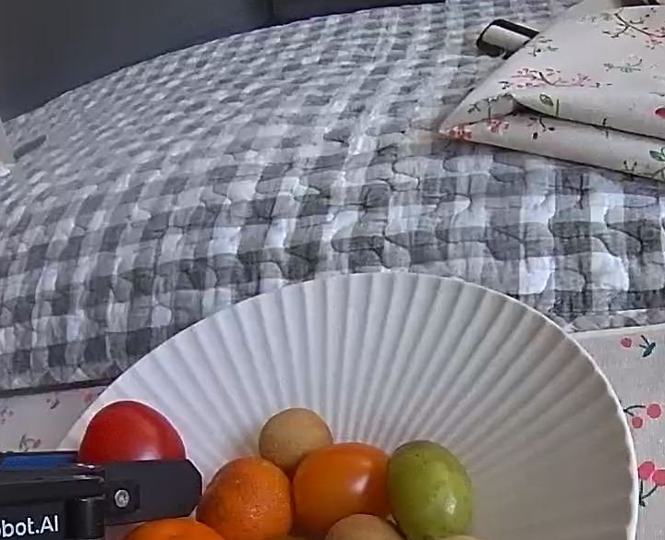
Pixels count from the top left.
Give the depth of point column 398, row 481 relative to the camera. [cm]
20.6 centimeters
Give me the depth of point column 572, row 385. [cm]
21.2 centimeters
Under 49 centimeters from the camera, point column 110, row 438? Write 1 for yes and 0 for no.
1
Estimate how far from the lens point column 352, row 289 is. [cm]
29.0 centimeters
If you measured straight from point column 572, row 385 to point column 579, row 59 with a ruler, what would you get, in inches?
9.5 inches
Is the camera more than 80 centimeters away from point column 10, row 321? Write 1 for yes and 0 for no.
0
